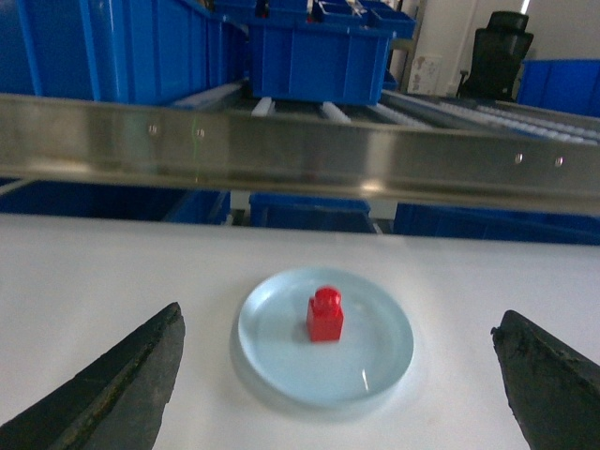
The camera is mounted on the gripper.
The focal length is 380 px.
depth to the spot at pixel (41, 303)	0.407 meters.
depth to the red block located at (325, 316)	0.378 meters.
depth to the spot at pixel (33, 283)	0.432 meters.
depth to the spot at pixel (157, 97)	0.570 meters.
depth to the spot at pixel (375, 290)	0.448 meters.
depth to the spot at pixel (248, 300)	0.412 meters.
